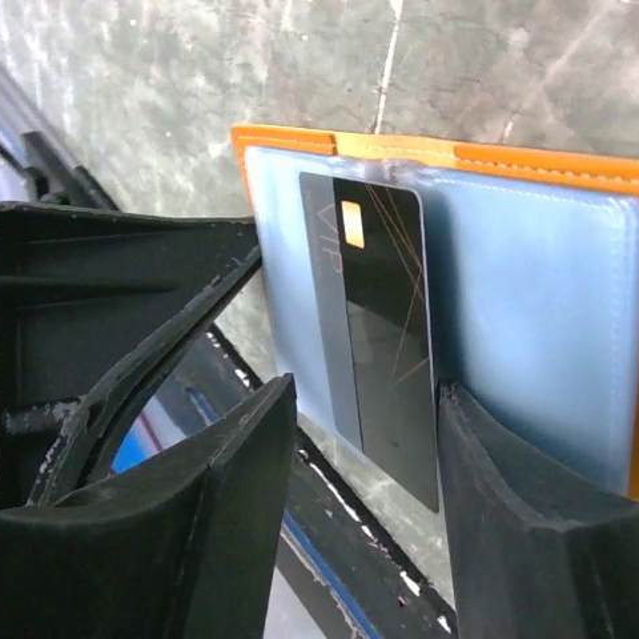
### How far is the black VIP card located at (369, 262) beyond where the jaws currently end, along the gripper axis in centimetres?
2.0 cm

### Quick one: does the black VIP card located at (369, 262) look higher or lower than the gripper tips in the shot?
Higher

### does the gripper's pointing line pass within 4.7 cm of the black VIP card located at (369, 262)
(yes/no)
Yes

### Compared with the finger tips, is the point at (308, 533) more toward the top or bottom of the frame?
Bottom

